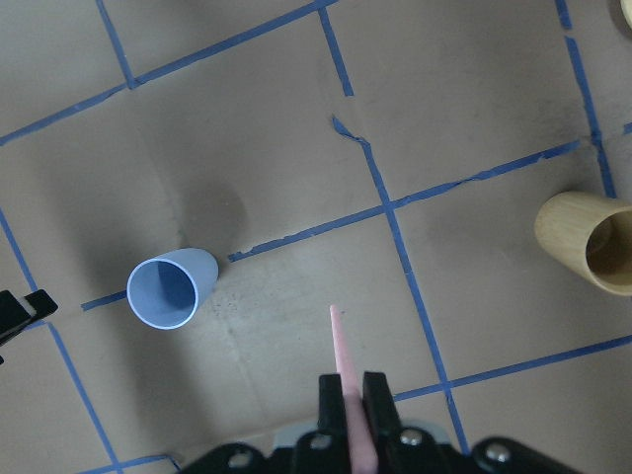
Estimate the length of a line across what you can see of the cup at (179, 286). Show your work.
True span ≈ 10.6 cm
Edge pixels: (130, 306), (217, 271)
Span in pixels = √((217 - 130)² + (306 - 271)²) = 94 px
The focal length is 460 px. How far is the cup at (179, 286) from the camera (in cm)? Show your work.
Depth = focal length · true span / span in pixels = 460 · 10.6 / 94 = 51.9 cm
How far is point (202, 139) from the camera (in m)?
0.554
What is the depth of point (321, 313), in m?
0.581
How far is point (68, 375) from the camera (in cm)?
64.8
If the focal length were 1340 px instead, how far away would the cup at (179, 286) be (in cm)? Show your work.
Depth = focal length · true span / span in pixels = 1340 · 10.6 / 94 = 151.1 cm
